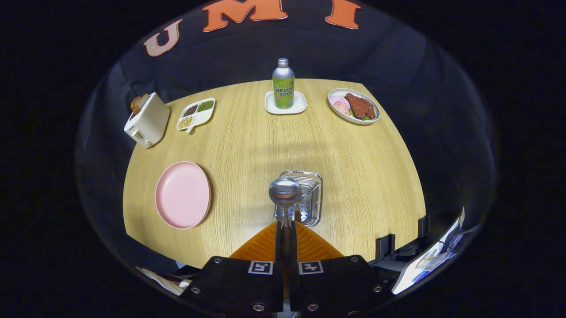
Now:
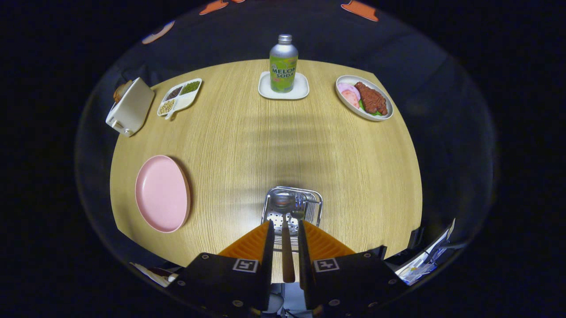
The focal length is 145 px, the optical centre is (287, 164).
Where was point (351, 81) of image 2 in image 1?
[341, 93]
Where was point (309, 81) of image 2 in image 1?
[306, 97]
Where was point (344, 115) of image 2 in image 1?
[337, 123]
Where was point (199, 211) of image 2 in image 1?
[218, 209]
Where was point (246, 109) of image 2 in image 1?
[256, 124]
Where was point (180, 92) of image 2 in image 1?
[197, 110]
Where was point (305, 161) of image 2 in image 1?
[309, 161]
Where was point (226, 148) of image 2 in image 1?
[242, 154]
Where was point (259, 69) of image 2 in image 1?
[263, 89]
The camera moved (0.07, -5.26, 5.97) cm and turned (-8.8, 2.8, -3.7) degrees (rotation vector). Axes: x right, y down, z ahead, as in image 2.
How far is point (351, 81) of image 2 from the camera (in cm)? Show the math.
Same point in image 1: (341, 93)
Lens distortion: too large to triangulate
Estimated depth ≈ 36.1 cm
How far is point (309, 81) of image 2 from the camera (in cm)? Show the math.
Same point in image 1: (306, 97)
Lens distortion: too large to triangulate
Estimated depth ≈ 37.2 cm
